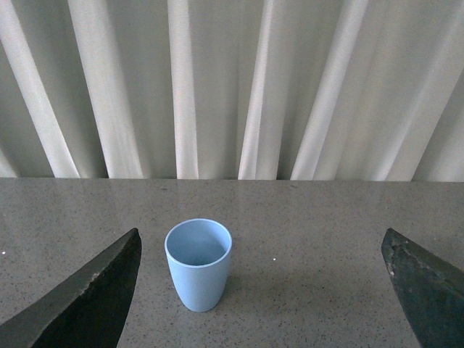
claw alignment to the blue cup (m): left 0.05, down 0.20
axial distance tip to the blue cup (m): 0.21
